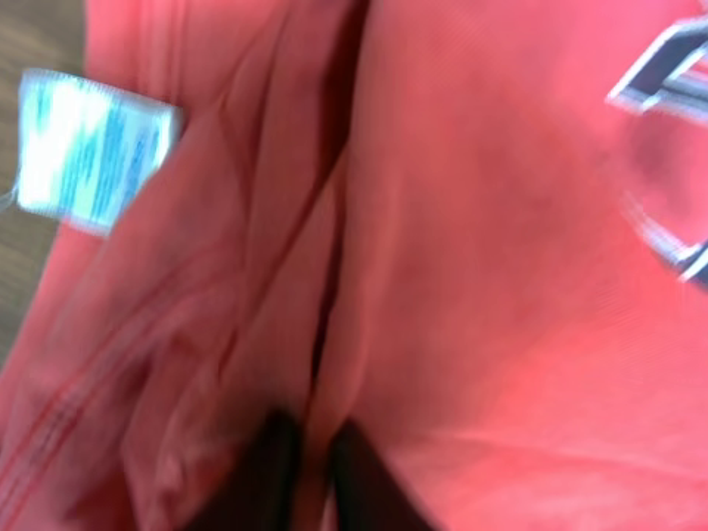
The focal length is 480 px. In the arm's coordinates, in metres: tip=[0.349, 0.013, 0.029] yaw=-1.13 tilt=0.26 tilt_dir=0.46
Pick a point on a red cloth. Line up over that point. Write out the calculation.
Red cloth: at (373, 264)
Spot straight below the gripper: (311, 371)
Gap right in the image ≈ 0.015 m
Gap up in the image ≈ 0.031 m
Image right, in the arm's axes = (cos(yaw), sin(yaw)) = (cos(-1.13), sin(-1.13)) = (0.427, -0.904)
Image up, in the arm's axes = (-sin(yaw), cos(yaw)) = (0.904, 0.427)
Move = gap right * image right + gap up * image up = 0.015 * (0.427, -0.904) + 0.031 * (0.904, 0.427) = (0.034, 0.000) m
Target = tip + move = (0.349, 0.013) + (0.034, 0.000) = (0.383, 0.013) m
Distance to move = sqrt(0.034^2 + 0.000^2) = 0.034 m
Already lined up (within 0.02 m)? 0.034 >= 0.02, so no
